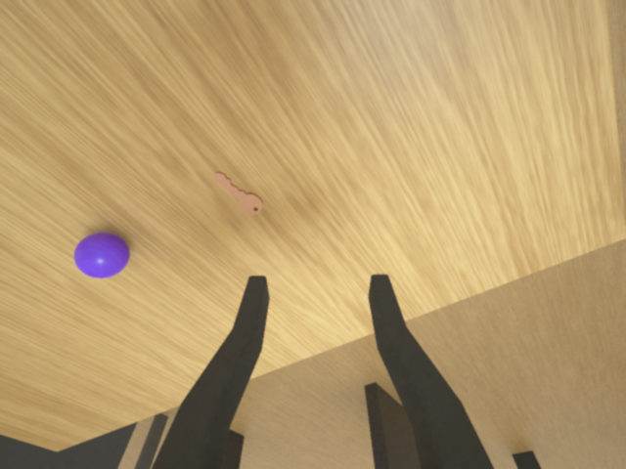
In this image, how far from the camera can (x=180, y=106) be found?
0.679ft

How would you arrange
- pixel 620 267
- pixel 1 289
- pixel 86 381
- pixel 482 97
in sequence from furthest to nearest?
pixel 620 267 → pixel 86 381 → pixel 1 289 → pixel 482 97

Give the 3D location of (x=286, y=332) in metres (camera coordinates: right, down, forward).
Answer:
(-0.032, 0.117, 0.361)

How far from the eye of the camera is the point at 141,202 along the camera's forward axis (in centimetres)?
25.3

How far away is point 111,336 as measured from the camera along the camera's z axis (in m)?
0.369

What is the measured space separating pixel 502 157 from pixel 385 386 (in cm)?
187.7

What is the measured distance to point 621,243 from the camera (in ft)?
3.749

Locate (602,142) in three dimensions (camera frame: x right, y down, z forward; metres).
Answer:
(0.209, -0.067, 0.220)

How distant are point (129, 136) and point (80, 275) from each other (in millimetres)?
173

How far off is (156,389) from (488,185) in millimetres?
502

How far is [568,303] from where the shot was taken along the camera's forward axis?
1.349 meters

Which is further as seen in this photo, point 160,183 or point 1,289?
point 1,289

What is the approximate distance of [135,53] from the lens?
18.8 centimetres

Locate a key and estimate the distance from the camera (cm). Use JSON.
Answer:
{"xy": [241, 194], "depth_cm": 24.5}

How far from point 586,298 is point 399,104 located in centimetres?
164.1

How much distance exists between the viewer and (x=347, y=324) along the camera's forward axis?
1.153 feet

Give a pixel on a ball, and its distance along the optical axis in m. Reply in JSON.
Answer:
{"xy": [102, 255], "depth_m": 0.246}

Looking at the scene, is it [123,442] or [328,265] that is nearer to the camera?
[328,265]

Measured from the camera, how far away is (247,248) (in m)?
0.283
